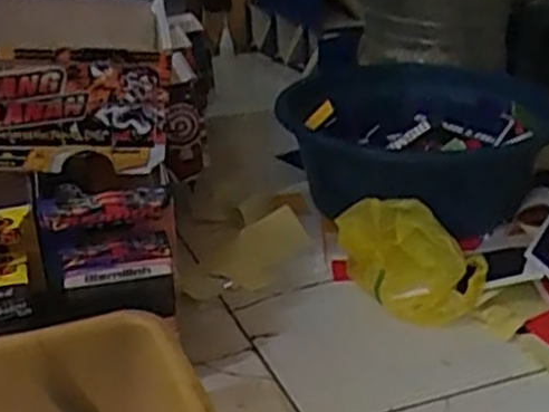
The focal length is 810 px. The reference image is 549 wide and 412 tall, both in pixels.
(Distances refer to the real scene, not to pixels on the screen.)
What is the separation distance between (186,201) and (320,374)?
34.8 centimetres

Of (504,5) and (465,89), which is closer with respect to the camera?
(465,89)

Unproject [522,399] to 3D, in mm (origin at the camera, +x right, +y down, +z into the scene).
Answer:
(219, 171, 727)

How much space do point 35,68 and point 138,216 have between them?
158 mm

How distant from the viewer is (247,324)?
2.709 feet

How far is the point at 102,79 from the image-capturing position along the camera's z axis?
2.346 ft

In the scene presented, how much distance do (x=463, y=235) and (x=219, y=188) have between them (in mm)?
334

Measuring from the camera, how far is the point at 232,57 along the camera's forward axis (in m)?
1.764

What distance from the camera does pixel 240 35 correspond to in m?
1.733

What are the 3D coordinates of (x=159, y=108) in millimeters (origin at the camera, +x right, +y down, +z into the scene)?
(-105, -89, 732)

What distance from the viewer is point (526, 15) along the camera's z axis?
1264 millimetres

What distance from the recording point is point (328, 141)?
1.044m

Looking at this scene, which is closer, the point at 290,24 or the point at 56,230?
the point at 56,230

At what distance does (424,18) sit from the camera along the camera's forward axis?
1318 millimetres

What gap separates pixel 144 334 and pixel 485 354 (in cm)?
33.9

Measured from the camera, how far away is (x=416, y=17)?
1.327 m

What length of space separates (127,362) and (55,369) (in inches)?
2.25

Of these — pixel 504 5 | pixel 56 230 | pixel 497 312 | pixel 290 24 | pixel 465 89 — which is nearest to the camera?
pixel 56 230

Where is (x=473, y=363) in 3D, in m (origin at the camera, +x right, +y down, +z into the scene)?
(0.187, 0.148, 0.769)

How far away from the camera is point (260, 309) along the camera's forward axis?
0.862m

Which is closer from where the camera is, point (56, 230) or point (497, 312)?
point (56, 230)

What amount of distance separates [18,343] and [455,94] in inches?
28.22

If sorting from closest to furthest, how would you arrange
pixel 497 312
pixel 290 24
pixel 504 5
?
pixel 497 312
pixel 504 5
pixel 290 24
